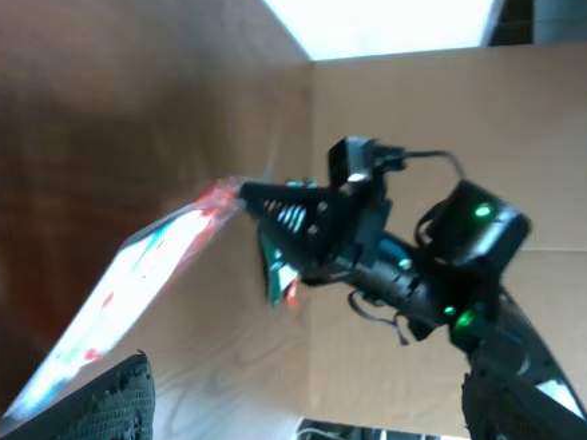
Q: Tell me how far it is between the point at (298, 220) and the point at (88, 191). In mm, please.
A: 170 millimetres
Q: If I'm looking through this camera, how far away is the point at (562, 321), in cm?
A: 79.5 centimetres
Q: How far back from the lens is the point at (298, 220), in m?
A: 0.331 metres
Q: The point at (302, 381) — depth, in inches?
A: 35.2 inches
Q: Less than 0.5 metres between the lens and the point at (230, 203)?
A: Yes
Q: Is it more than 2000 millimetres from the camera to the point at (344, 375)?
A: No
